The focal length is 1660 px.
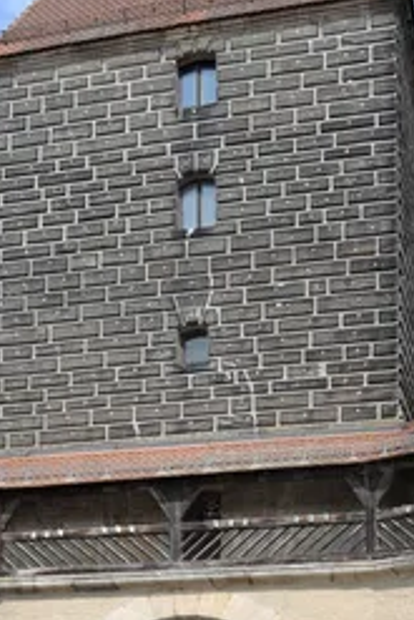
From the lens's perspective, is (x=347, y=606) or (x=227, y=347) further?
(x=227, y=347)

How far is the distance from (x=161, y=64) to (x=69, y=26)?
8.22ft

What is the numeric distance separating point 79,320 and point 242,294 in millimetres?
3296

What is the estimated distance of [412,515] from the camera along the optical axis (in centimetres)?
2545

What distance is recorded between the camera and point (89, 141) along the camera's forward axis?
108 feet

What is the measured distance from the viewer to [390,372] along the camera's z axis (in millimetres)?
29431

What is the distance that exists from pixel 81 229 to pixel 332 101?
5.35m

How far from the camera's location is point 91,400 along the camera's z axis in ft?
103

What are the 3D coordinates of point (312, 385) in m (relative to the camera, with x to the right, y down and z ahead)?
(1.89, 1.35, 29.91)

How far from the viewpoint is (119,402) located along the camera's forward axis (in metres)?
31.2

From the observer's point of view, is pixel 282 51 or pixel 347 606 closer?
pixel 347 606

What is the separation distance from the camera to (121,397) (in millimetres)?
31227

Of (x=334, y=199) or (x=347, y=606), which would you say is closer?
(x=347, y=606)

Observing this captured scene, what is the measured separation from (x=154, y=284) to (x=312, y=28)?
559 cm

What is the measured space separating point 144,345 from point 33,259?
3.00m

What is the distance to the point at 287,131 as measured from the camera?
103ft

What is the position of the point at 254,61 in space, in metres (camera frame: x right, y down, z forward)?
(0.89, -4.65, 31.95)

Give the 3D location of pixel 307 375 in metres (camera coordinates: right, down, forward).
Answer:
(1.81, 1.17, 29.99)

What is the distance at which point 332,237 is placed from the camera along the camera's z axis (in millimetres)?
30542

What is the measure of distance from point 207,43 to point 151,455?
865cm

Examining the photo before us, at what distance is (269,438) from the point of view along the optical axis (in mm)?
29526
